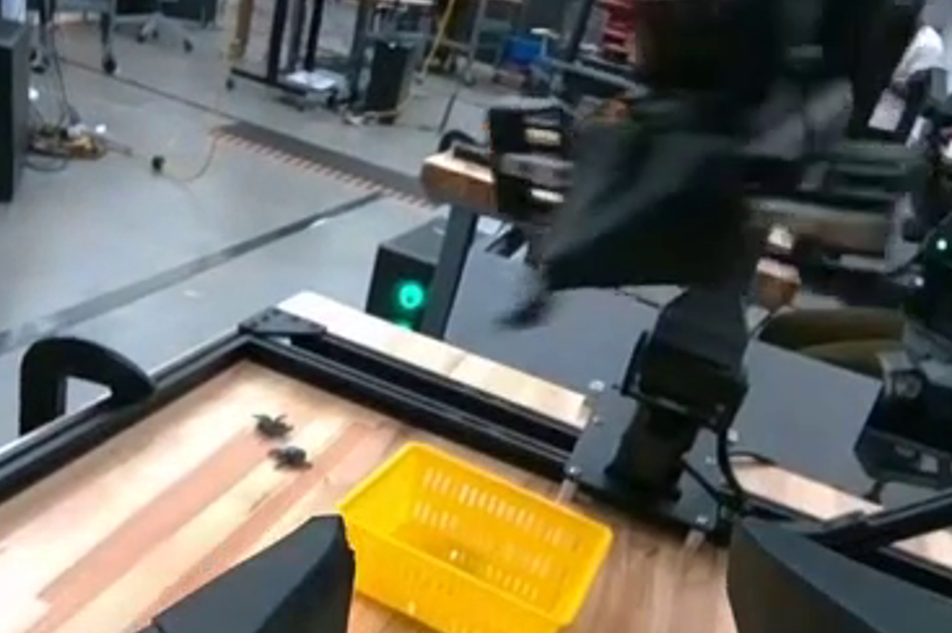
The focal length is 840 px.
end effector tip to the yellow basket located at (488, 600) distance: 37.5 centimetres
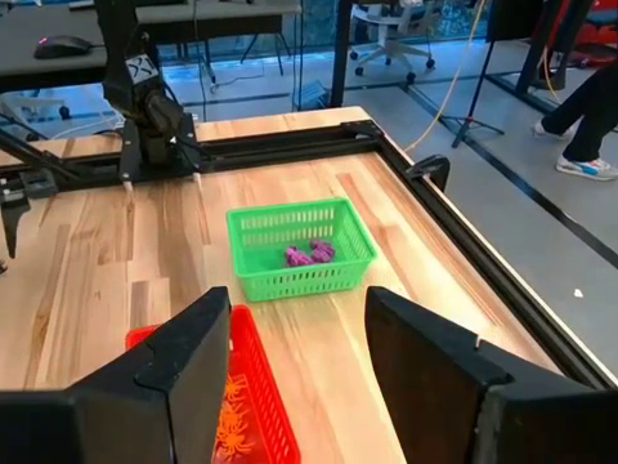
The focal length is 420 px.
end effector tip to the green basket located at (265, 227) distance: 41.2 centimetres
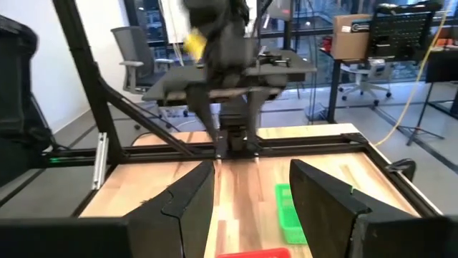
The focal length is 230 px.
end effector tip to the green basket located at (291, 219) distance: 41.2 centimetres
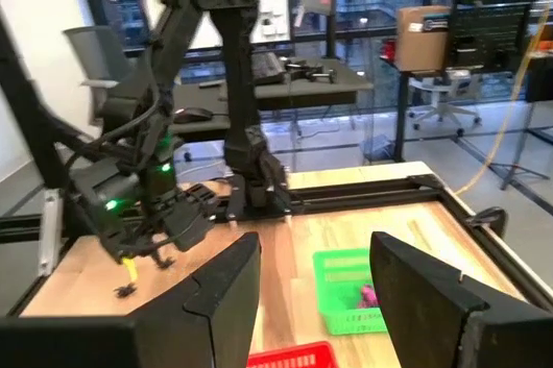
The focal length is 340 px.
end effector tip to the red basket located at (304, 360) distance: 30.2 centimetres
